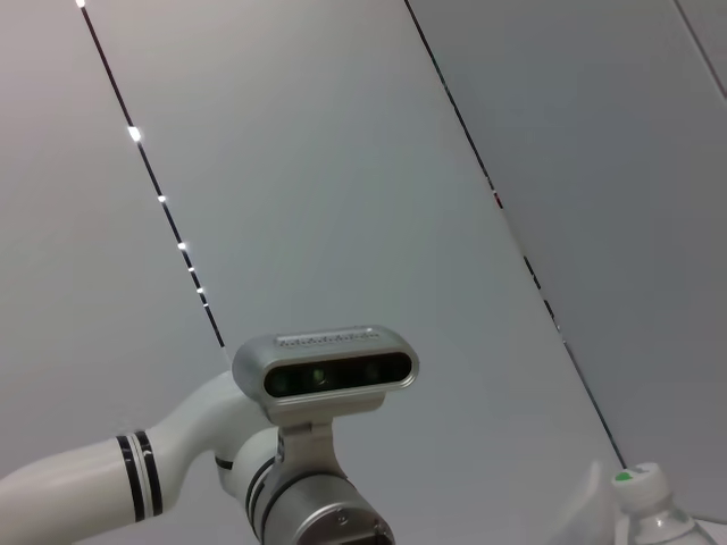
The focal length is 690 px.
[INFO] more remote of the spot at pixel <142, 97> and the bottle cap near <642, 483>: the spot at pixel <142, 97>
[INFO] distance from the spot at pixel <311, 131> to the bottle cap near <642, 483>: 62.2 cm
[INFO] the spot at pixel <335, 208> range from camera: 88.1 cm
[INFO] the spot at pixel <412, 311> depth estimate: 87.3 cm
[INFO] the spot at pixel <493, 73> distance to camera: 81.1 cm
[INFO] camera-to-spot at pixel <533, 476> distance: 86.0 cm
